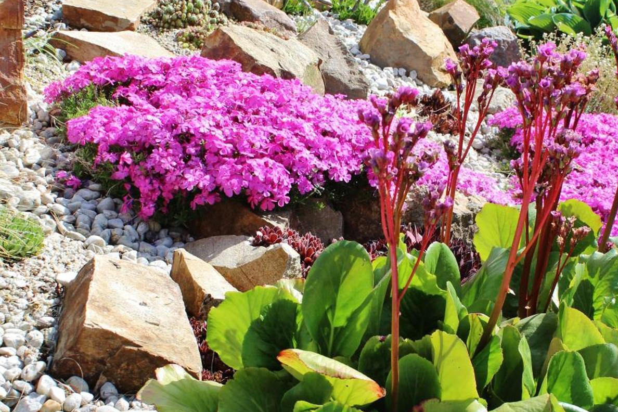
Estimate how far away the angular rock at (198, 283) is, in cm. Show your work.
Opposite edges: (173, 253), (221, 301)
Actual size ~ 24.1 cm
Apparent size = sqrt((221 - 173)**2 + (301 - 253)**2) = 68 px
Focal length ~ 880 px
Depth = focal length * actual size / apparent size = 880 * 24.1 / 68 = 311.9 cm
